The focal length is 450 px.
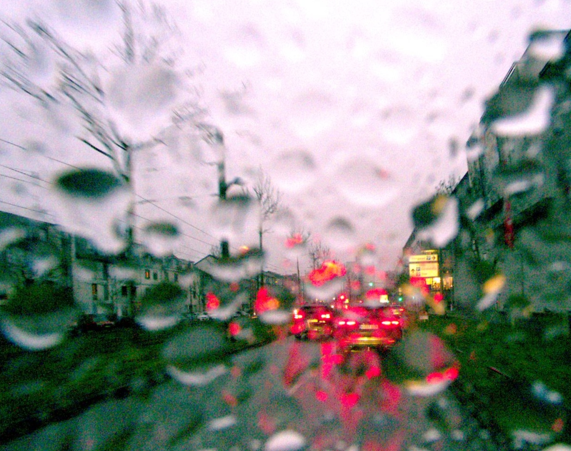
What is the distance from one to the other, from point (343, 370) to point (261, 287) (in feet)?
44.4

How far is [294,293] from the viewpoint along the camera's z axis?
20466mm

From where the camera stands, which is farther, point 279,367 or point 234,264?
point 234,264

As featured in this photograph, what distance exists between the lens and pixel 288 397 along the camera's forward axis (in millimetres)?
7306

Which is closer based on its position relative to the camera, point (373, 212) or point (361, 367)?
point (361, 367)

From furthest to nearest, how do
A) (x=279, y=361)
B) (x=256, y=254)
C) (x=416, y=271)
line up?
(x=416, y=271)
(x=256, y=254)
(x=279, y=361)

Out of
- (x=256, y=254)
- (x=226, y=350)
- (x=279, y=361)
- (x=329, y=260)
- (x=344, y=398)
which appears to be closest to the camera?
(x=344, y=398)

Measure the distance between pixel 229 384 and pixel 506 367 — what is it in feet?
18.2

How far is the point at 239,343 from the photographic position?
54.7ft

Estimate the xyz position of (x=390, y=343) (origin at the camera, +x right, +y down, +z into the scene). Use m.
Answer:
(2.74, 3.00, 11.26)

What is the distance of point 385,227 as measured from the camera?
30825 mm

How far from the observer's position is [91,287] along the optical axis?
6631cm

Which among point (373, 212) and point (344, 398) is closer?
point (344, 398)

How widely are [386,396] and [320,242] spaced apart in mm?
39798

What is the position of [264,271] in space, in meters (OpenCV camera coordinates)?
(-0.99, 2.49, 24.80)

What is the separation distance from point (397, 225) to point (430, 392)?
455 inches

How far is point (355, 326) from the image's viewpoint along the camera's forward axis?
11.6 m

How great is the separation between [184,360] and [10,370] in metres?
4.07

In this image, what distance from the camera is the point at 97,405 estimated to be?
732cm

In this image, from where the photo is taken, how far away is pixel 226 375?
33.3ft

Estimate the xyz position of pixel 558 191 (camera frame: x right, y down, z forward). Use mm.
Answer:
(8325, -1101, 12918)

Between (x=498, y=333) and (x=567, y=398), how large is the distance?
1233 centimetres

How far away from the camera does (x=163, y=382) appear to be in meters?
9.55
